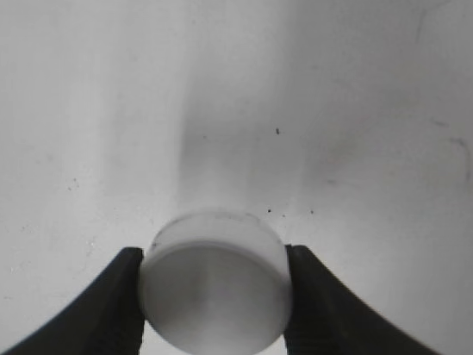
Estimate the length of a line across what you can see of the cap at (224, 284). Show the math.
True size ~ 3.7 cm
Edge pixels: (139, 284), (290, 284)
Size in pixels = 290 - 139 = 151 px
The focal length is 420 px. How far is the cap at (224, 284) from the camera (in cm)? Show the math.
Depth = focal length * true size / size in pixels = 420 * 3.7 / 151 = 10.3 cm
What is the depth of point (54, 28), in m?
0.146
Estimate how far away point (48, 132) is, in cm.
15.7
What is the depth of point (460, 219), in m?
0.138
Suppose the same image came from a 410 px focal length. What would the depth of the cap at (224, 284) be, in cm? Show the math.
Depth = focal length * true size / size in pixels = 410 * 3.7 / 151 = 10.0 cm
